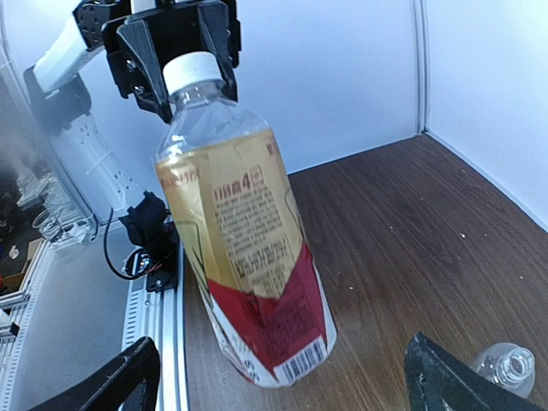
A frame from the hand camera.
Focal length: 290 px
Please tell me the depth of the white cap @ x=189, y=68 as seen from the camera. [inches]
about 5.0 in
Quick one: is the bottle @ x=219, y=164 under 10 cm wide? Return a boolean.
true
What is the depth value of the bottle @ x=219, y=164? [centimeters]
about 12.4 cm
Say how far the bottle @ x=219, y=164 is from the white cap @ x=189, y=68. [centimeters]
about 5.2 cm
